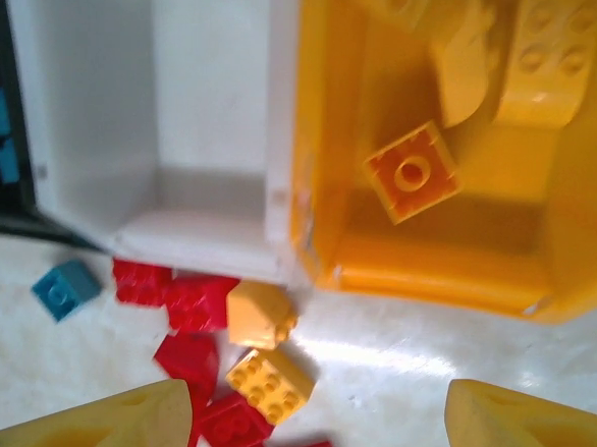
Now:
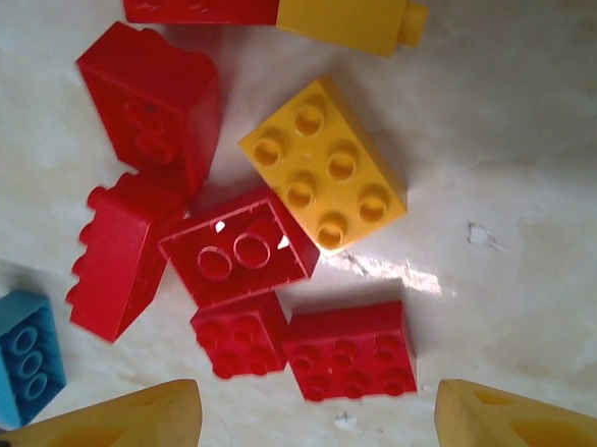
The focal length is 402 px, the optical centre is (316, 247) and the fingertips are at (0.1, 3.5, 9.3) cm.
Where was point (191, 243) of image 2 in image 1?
[210, 424]
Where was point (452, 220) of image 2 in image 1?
[341, 396]
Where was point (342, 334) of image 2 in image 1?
out of view
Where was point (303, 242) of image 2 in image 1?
[262, 419]
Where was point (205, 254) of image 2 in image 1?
[217, 429]
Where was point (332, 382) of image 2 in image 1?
out of view
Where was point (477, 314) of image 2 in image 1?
[372, 445]
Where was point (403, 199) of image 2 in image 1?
[309, 391]
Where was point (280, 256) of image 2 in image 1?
[253, 426]
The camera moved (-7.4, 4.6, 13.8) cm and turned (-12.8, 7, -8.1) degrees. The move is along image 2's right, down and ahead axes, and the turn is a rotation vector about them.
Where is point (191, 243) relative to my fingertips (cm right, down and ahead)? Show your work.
Same point in image 1: (210, 424)
Lens distortion: small
Corrected for the turn = (210, 424) rotated by (12.8, -7, 8.1) degrees = (147, 311)
Shift in y = 311 - 243 = 68 px
Pixels from centre = 311 - 247 = 64 px
Depth = (focal length × move down - pixels from centre × move ahead) / shift = (402 × 4.6 - 64 × 13.8) / 68 = (1849.2 - 883.2) / 68 = 966 / 68 = 14.2 cm
Right of the camera = (x - centre x) × depth / focal length = (191 - 316) × 14.2 / 402 = -4.4 cm
Down from the camera = (y - centre y) × depth / focal length = (243 - 247) × 14.2 / 402 = -0.1 cm
Offset = (right, down, depth) - fingertips = (-4.4, -0.1, 14.2) - (0.1, 3.5, 9.3) = (-4.5, -3.6, 4.9) cm
If I closed now, would that point be between the fingertips? no
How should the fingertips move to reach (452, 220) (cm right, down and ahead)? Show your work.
Same point in image 1: (341, 396)
Lens distortion: small
Corrected for the turn = (341, 396) rotated by (12.8, -7, 8.1) degrees = (278, 299)
Shift in x = 278 - 452 = -174 px
Pixels from centre = 278 - 316 = -38 px
Depth = (focal length × move right - pixels from centre × move ahead) / shift = (402 × (-7.4) - (-38) × 13.8) / (-174) = (-2974.8 - (-524.4)) / (-174) = -2450.4 / (-174) = 14.1 cm
Right of the camera = (x - centre x) × depth / focal length = (452 - 316) × 14.1 / 402 = 4.8 cm
Down from the camera = (y - centre y) × depth / focal length = (220 - 247) × 14.1 / 402 = -0.9 cm
Offset = (right, down, depth) - fingertips = (4.8, -0.9, 14.1) - (0.1, 3.5, 9.3) = (4.7, -4.4, 4.8) cm
If I closed now, would that point be between the fingertips? no
